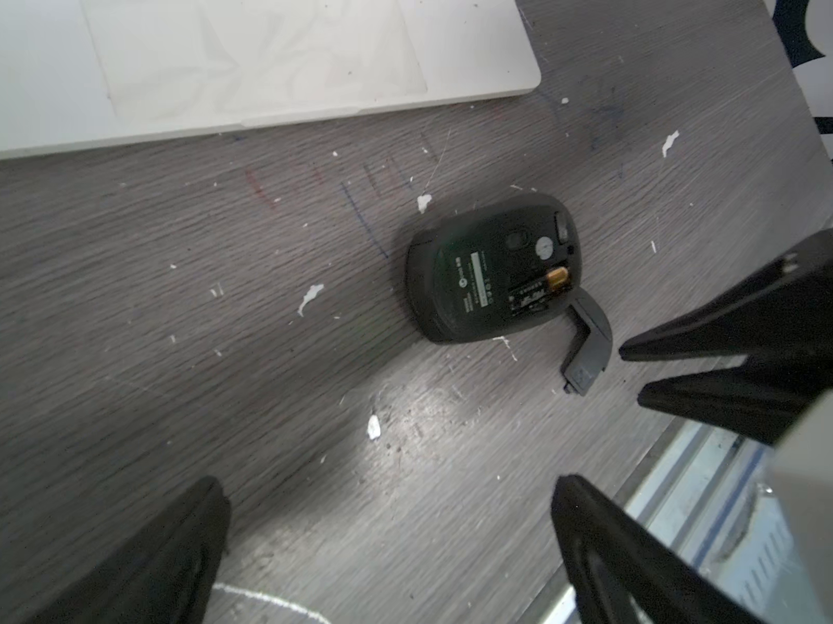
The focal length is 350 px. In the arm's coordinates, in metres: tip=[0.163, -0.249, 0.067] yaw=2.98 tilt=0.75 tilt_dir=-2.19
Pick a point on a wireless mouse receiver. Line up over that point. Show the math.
Wireless mouse receiver: at (494, 269)
Going straight down, the gripper lands at: (333, 454)
Error right in the image ≈ 0.063 m
Error up in the image ≈ 0.073 m
Image right, in the arm's axes = (cos(yaw), sin(yaw)) = (cos(2.98), sin(2.98)) = (-0.987, 0.161)
Image up, in the arm's axes = (-sin(yaw), cos(yaw)) = (-0.161, -0.987)
Move = error right × image right + error up × image up = 0.063 × (-0.987, 0.161) + 0.073 × (-0.161, -0.987) = (-0.074, -0.062) m
Goal = tip + move = (0.163, -0.249) + (-0.074, -0.062) = (0.089, -0.311) m
Length of the move = √((-0.074)² + (-0.062)²) = 0.097 m
Already lined up (within 0.02 m)? 0.097 ≥ 0.02, so no
